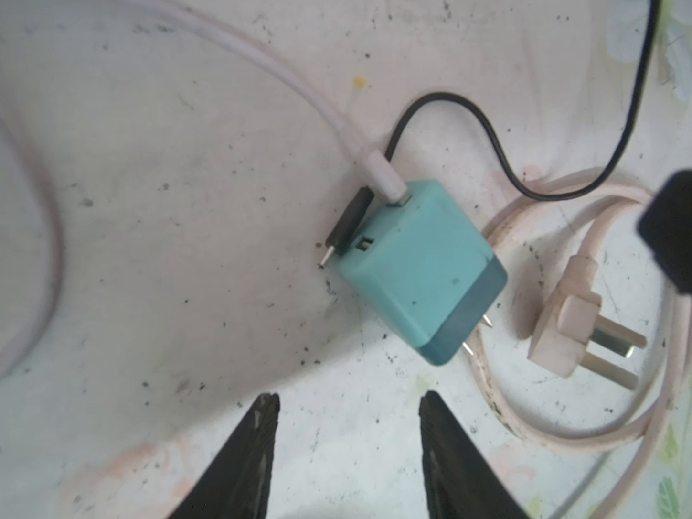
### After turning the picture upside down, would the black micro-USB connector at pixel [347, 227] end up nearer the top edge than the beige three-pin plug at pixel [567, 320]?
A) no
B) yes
A

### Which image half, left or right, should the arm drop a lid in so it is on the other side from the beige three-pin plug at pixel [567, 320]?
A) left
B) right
A

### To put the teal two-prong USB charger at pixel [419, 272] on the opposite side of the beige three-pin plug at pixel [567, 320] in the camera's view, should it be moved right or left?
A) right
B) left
A

